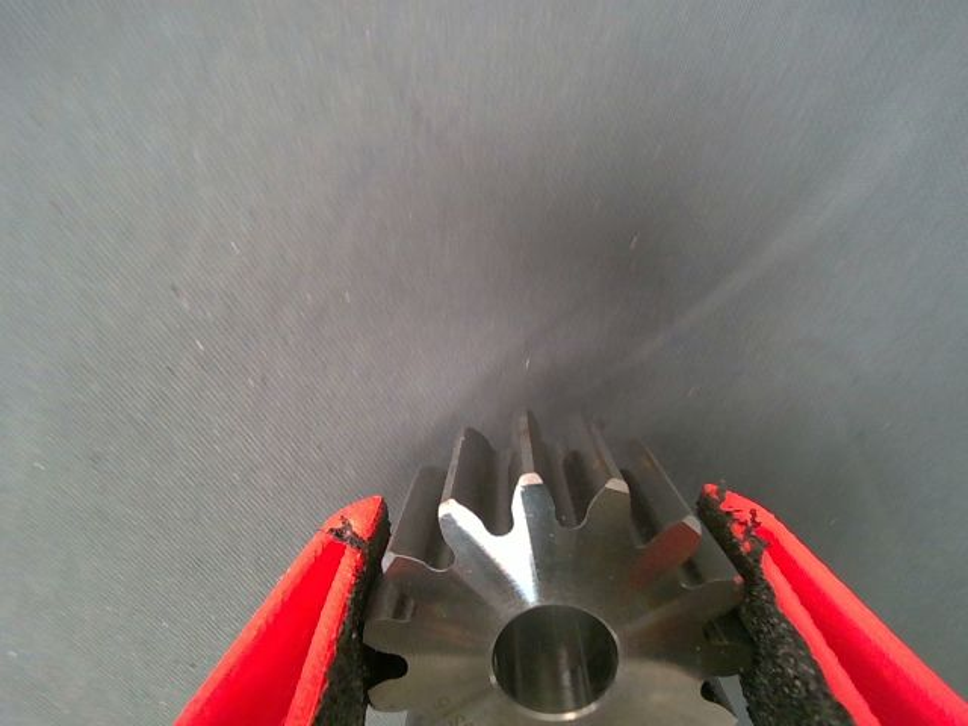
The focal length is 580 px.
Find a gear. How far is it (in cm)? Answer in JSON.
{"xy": [555, 589], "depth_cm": 7.1}
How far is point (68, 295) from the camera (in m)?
0.125
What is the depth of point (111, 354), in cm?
13.0
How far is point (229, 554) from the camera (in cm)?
14.7
